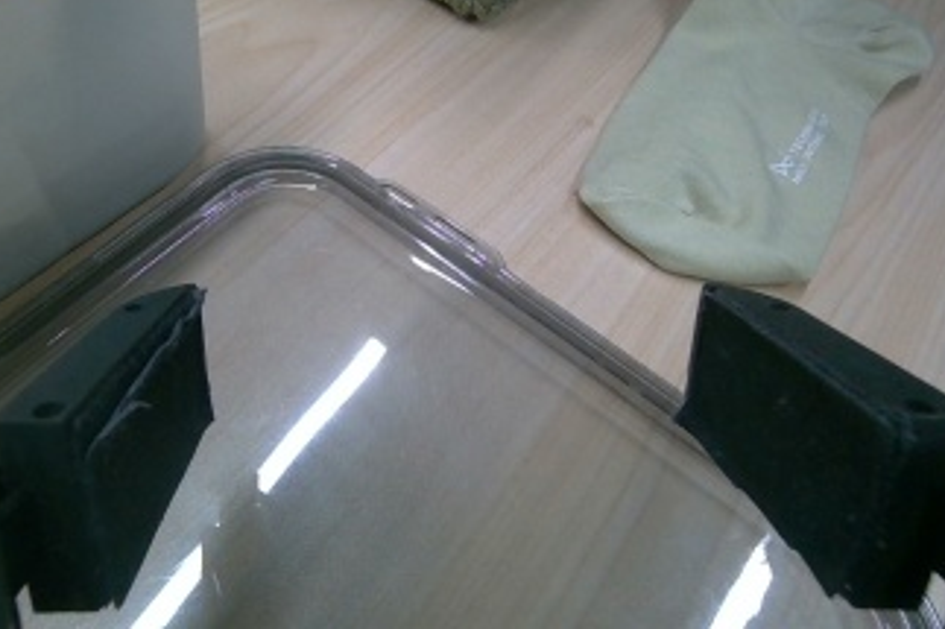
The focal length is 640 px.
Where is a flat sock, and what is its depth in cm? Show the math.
Position in the image: (759, 115)
Edge pixels: (645, 67), (853, 180)
Size in the image = √((853 - 645)² + (180 - 67)²) = 237 px
Real size ≈ 7.7 cm
Depth = focal length · real size / size in the image = 640 · 7.7 / 237 = 20.8 cm
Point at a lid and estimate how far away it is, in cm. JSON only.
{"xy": [411, 215], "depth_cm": 17.5}
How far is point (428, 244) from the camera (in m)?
0.171
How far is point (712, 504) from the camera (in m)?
0.143
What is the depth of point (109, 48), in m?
0.123
